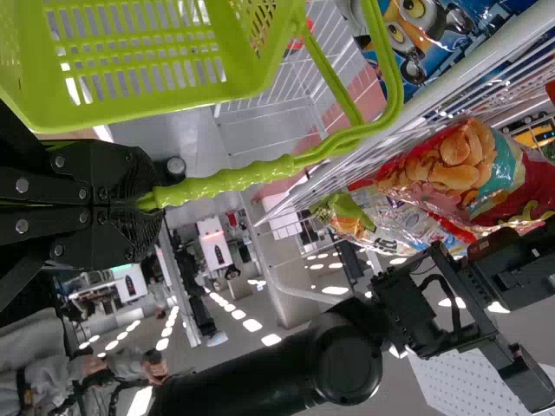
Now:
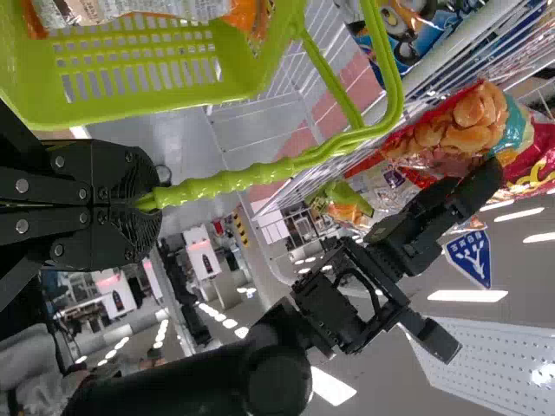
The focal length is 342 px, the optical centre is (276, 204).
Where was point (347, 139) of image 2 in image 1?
moved
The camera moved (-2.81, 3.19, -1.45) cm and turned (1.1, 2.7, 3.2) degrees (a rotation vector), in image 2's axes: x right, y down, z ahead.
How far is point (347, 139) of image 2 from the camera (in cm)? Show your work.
Match in image 1: it moved, so can't triangulate
Depth by eye ≈ 19.7 cm
